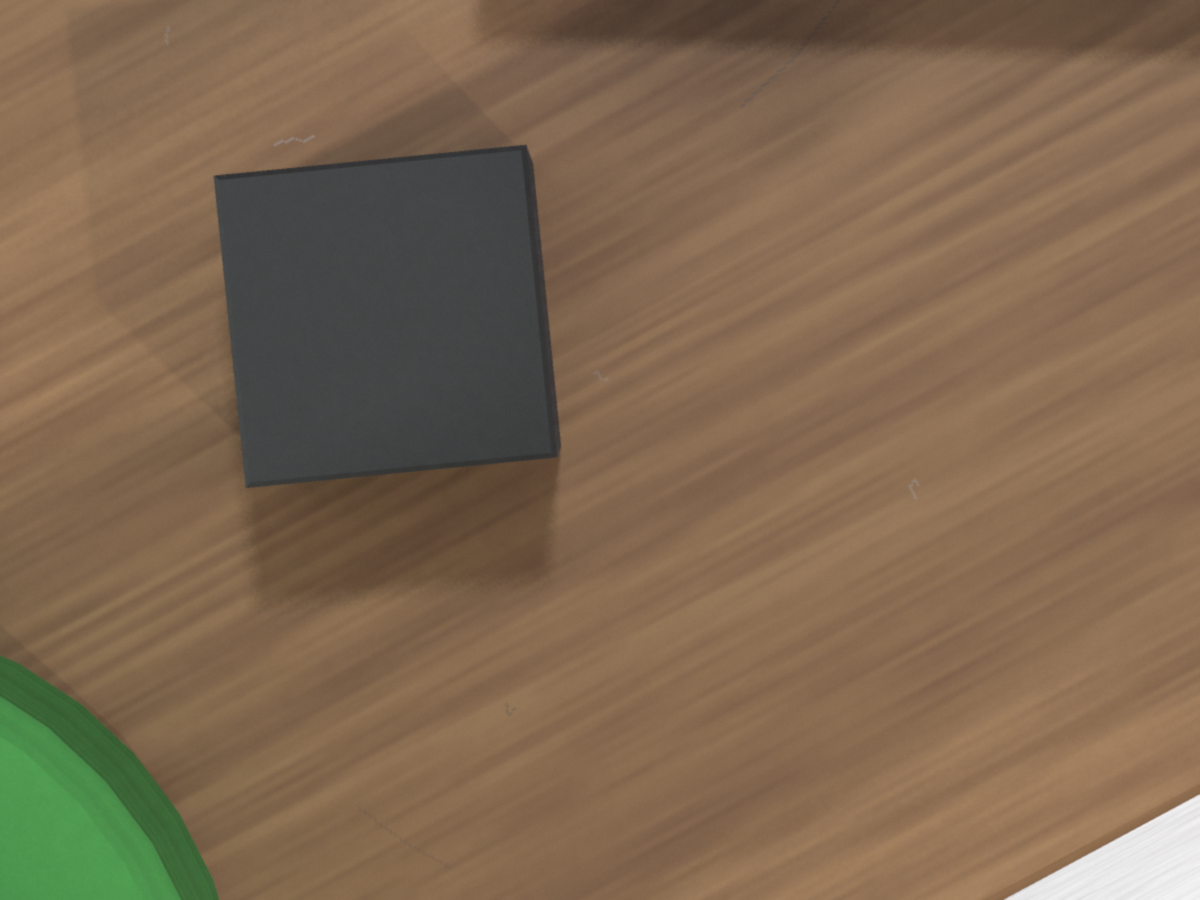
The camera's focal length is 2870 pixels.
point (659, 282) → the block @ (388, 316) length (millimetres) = 59
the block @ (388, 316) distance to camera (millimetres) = 400
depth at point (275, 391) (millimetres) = 400
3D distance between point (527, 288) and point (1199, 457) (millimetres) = 115
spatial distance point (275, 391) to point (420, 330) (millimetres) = 22
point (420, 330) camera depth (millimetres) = 400
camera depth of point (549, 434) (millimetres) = 400
